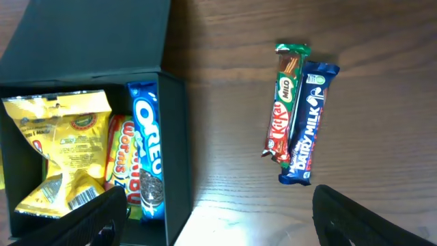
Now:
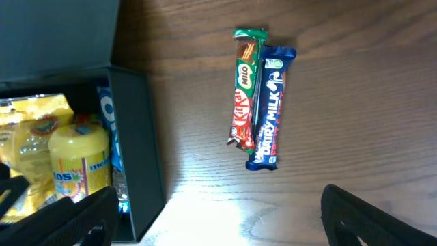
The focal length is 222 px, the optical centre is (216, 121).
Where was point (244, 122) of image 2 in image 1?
[282, 135]
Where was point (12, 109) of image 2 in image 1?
[57, 104]
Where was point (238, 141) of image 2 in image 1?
[274, 153]
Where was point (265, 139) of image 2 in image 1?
[302, 154]
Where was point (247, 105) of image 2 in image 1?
[286, 119]
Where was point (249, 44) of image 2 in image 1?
[292, 59]
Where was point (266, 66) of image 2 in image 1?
[308, 81]
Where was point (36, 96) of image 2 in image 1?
[79, 92]
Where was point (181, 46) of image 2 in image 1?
[221, 56]
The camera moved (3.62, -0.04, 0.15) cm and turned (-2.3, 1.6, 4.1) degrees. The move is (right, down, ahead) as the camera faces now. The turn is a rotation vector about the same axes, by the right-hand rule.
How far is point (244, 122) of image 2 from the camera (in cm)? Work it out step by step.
Match in image 1: (282, 135)
Lens distortion: small
Corrected for the turn = (282, 135) rotated by (2.3, -1.6, -4.1) degrees = (276, 122)
Parallax in x = 276 - 244 = 32 px
Pixels from centre = 276 - 216 = 60 px
Depth = (focal length * move right - pixels from centre * move ahead) / parallax = (222 * 3.62 - 60 * 0.15) / 32 = (803.64 - 9) / 32 = 794.64 / 32 = 24.8 cm
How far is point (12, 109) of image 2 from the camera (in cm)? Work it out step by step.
Match in image 1: (57, 104)
Lens distortion: small
Corrected for the turn = (57, 104) rotated by (2.3, -1.6, -4.1) degrees = (46, 106)
Parallax in x = 46 - 12 = 34 px
Pixels from centre = 46 - 216 = -170 px
Depth = (focal length * move right - pixels from centre * move ahead) / parallax = (222 * 3.62 - (-170) * 0.15) / 34 = (803.64 - (-25.5)) / 34 = 829.14 / 34 = 24.4 cm
